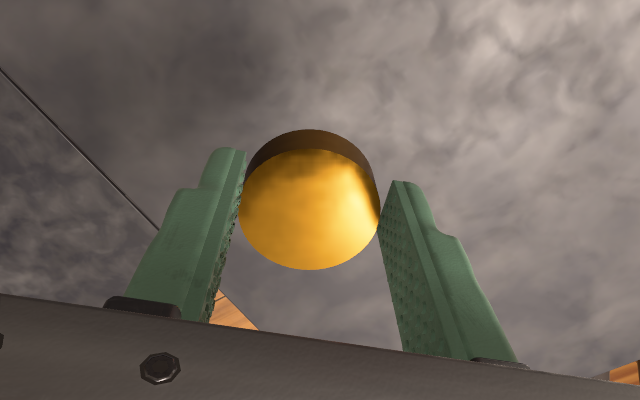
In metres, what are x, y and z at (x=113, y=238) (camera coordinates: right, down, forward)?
(-0.288, 0.054, 0.644)

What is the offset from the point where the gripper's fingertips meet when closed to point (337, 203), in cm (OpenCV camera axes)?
(0.8, 0.4, 0.1)

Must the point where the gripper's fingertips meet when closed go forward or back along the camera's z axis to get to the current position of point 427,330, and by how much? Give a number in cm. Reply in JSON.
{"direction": "back", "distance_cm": 5.2}

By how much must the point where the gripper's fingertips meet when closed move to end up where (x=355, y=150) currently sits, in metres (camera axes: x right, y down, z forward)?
(0.014, -0.014, 0.004)

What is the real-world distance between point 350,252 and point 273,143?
1.85 inches

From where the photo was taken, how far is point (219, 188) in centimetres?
12.1

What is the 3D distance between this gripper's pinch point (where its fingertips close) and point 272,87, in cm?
11.7

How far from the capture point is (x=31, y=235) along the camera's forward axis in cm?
63.9

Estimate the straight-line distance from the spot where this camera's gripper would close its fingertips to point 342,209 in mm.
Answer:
11

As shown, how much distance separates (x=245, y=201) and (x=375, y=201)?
0.141 feet

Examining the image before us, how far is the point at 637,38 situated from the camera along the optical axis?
0.242 meters

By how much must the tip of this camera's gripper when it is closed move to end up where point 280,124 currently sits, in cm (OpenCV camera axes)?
(-2.1, -4.0, 11.0)

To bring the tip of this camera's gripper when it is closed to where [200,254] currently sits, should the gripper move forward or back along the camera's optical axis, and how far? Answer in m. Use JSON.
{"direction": "back", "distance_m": 0.056}

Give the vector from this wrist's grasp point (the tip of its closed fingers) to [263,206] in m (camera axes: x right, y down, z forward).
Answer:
(-0.017, 0.005, 0.001)

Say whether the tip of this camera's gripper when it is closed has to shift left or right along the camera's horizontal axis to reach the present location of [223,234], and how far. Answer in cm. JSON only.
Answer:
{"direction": "left", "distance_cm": 2.0}

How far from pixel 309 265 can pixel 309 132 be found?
0.157 feet

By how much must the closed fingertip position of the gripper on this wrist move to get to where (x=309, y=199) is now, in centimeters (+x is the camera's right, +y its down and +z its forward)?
(-0.2, 0.3, 0.0)

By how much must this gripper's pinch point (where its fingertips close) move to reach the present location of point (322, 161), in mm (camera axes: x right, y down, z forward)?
(3, -9, -7)

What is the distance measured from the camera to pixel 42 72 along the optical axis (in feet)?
0.804

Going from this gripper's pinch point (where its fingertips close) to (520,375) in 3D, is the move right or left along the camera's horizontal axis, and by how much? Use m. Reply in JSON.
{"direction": "right", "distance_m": 0.032}
